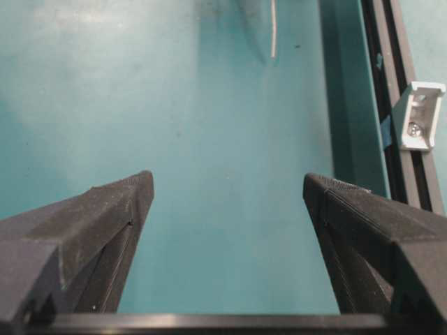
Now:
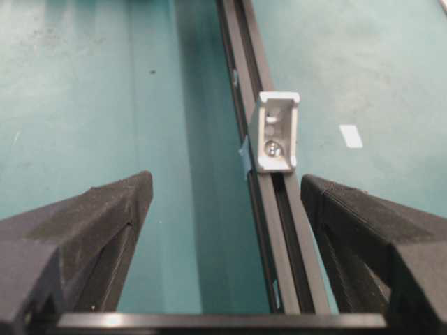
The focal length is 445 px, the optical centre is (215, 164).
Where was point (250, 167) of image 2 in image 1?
[390, 143]
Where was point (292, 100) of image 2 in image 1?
[439, 89]
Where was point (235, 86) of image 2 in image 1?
[378, 67]
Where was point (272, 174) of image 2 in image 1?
[411, 151]
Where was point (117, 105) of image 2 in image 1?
[268, 75]
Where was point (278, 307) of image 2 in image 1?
hidden
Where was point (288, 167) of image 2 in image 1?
[426, 146]
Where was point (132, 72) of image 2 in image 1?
[280, 46]
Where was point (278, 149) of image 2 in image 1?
[418, 130]
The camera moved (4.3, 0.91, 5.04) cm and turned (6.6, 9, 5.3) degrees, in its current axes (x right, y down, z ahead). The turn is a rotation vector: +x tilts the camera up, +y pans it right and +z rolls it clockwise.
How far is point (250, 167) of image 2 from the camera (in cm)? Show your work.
In image 1: (390, 143)
Lens distortion: small
Corrected for the turn = (390, 143) rotated by (-6.6, -9, -5.3) degrees = (313, 182)
Shift in x = 313 - 250 = 63 px
Pixels from centre = 313 - 215 = 98 px
Depth = (focal length · move right - pixels from centre · move ahead) / shift = (445 · 4.3 - 98 · 5.04) / 63 = (1913.5 - 493.92) / 63 = 1419.58 / 63 = 22.5 cm
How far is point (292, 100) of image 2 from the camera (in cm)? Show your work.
In image 1: (439, 89)
Lens distortion: small
Corrected for the turn = (439, 89) rotated by (-6.6, -9, -5.3) degrees = (350, 128)
Shift in x = 350 - 292 = 58 px
Pixels from centre = 350 - 215 = 135 px
Depth = (focal length · move right - pixels from centre · move ahead) / shift = (445 · 4.3 - 135 · 5.04) / 58 = (1913.5 - 680.4) / 58 = 1233.1 / 58 = 21.3 cm
